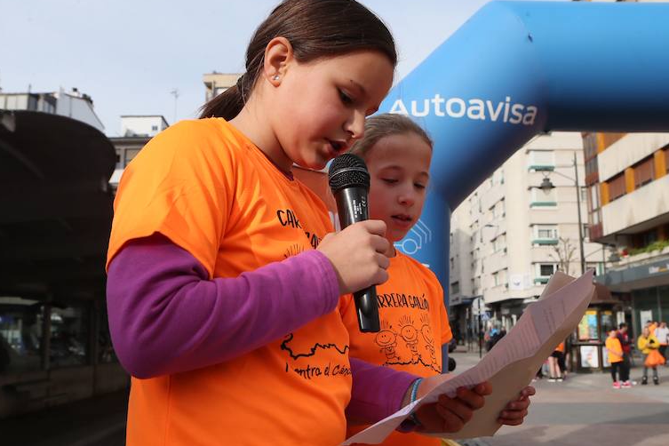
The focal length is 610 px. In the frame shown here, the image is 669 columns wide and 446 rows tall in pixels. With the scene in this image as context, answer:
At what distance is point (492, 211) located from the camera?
174 ft

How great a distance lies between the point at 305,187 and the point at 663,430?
1016 centimetres

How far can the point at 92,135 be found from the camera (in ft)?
16.8

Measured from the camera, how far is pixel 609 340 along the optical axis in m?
15.5

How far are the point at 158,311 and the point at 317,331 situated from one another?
0.36m

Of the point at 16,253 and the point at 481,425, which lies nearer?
the point at 481,425

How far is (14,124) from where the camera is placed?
4.63m

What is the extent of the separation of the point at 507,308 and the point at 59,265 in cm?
4373

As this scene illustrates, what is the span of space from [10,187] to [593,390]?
14212 mm

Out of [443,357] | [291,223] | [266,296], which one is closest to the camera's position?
[266,296]

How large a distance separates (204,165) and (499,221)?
167 ft

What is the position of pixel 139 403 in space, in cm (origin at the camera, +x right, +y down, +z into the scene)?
(-36, 34, 114)

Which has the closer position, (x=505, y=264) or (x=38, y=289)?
(x=38, y=289)

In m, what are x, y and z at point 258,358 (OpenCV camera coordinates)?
(-0.14, 0.25, 1.12)

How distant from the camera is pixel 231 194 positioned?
3.81 ft

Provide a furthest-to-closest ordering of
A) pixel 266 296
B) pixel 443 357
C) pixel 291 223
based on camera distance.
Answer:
pixel 443 357 > pixel 291 223 > pixel 266 296

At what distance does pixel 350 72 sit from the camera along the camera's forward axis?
1.30m

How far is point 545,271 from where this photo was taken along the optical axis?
46.0 metres

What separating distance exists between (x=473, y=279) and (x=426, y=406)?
6170 cm

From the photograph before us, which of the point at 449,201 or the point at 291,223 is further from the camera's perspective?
the point at 449,201

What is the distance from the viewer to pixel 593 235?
32018 millimetres

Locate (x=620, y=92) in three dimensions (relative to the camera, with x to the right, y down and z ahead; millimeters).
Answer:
(2095, -952, 4494)

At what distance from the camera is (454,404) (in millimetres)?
1423
